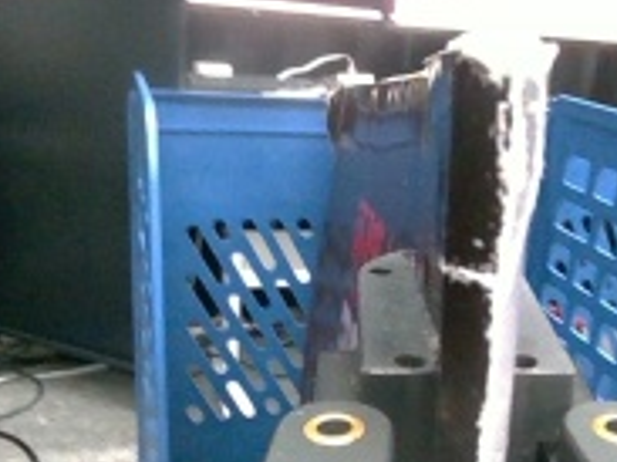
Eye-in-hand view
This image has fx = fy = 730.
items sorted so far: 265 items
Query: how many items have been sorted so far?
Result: 265 items have been sorted so far.
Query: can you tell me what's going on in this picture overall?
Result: it's a slightly blurry close-up from a gripper camera, with dark grey gripper parts at the bottom and a worn, dark upright piece with a ragged white edge in front. behind that are blue plastic panels with cut-out holes, like the sides of a basket. there's a dark surface on the left and bright light along the top.
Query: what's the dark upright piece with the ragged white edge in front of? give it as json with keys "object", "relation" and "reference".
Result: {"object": "dark upright piece with a ragged white edge", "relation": "in front of", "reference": "blue plastic basket"}
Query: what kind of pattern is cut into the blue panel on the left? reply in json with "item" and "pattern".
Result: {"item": "left blue panel", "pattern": "rows of slanted slots with rounded ends"}
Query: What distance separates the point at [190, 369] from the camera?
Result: 29.0 centimetres.
